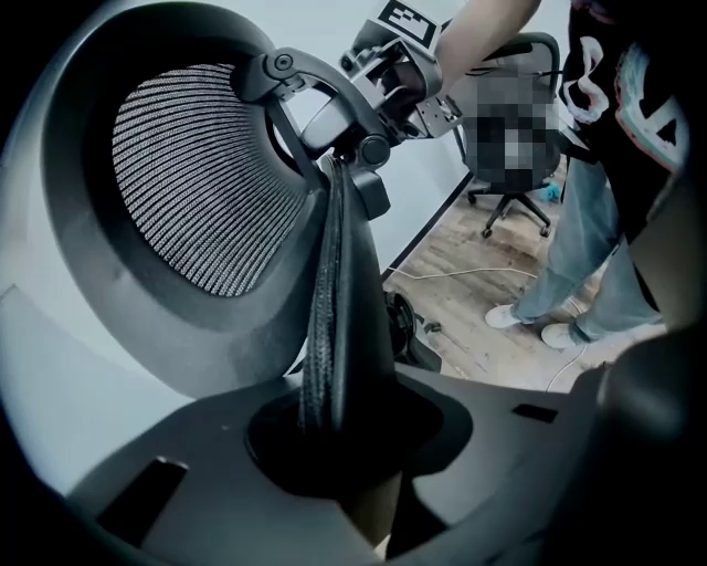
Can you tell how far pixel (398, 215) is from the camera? Pixel (398, 215) sits about 104.7 cm away.
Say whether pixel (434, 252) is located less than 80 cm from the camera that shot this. no
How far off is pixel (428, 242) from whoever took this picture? It's roughly 116.7 cm from the lens.
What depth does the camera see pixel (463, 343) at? Roughly 75.0 cm.
